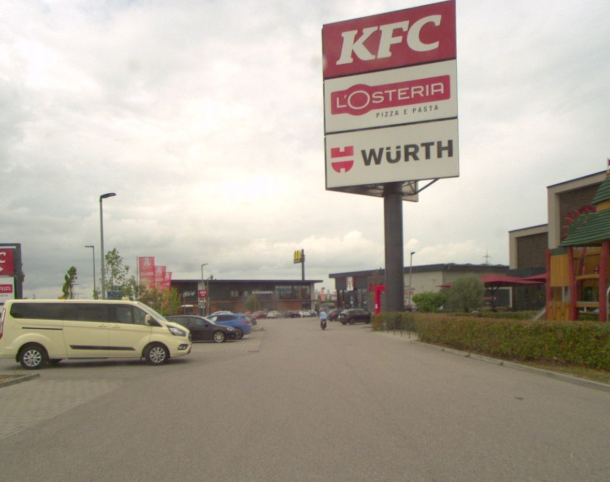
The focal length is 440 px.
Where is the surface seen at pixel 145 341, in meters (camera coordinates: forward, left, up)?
(12.53, 4.67, -2.96)

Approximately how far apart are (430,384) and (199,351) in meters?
11.7

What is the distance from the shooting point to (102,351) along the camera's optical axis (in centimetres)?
1218

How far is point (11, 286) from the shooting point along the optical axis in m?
17.8

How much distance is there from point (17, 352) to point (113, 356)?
2.47 meters

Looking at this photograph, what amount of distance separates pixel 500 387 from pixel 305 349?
10224 mm

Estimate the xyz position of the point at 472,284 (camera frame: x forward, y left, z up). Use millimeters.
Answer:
(19767, -7515, -2057)

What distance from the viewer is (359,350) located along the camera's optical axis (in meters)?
16.6

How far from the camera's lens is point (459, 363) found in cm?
1200

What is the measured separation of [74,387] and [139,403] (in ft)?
9.77

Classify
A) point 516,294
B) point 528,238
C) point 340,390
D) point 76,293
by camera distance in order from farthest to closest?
point 76,293
point 528,238
point 516,294
point 340,390

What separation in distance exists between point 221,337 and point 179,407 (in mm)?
15316

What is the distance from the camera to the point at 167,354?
12.7m

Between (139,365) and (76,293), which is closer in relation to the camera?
(139,365)

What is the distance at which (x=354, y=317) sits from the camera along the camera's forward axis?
141ft

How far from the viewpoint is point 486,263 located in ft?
158

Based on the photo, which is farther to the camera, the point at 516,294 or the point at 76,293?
the point at 76,293

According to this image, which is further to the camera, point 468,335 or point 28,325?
point 468,335

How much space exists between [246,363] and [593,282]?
10.5 m

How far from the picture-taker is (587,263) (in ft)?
47.9

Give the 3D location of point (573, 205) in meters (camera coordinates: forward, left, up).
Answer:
(30.40, -18.02, 2.18)

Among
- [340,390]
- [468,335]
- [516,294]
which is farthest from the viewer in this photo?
[516,294]

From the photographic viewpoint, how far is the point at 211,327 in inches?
892
